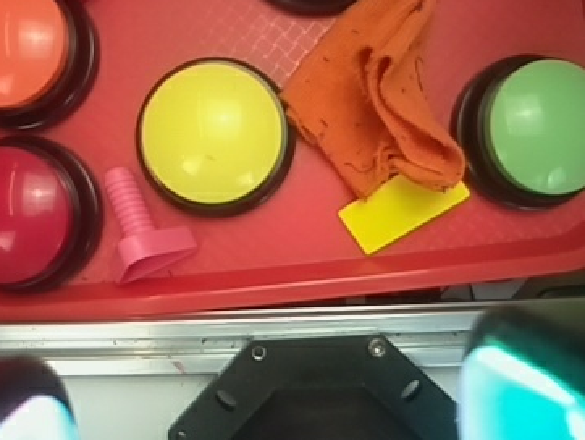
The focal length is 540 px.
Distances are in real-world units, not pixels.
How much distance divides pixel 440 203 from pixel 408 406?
10.8 centimetres

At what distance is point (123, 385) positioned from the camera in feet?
1.01

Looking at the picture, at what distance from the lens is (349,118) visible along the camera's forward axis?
29.6 cm

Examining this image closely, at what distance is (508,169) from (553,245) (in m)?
0.06

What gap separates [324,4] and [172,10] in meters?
0.09

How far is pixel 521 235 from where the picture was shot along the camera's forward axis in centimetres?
31.2

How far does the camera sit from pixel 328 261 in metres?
0.31

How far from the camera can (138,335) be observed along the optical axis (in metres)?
0.30

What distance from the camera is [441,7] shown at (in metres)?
0.30

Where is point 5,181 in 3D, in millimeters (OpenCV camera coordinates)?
(-147, -19, 265)

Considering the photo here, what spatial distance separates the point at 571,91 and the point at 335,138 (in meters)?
0.12

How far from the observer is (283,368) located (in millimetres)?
280

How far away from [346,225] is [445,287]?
0.216ft

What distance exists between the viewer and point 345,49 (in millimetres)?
294

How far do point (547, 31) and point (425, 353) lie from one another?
0.20 metres

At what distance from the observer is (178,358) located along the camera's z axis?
0.987 feet

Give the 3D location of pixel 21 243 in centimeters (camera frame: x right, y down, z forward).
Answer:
(-13.8, 1.2, 26.6)

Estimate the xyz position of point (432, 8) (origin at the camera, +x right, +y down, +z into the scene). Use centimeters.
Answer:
(7.7, -11.5, 28.7)
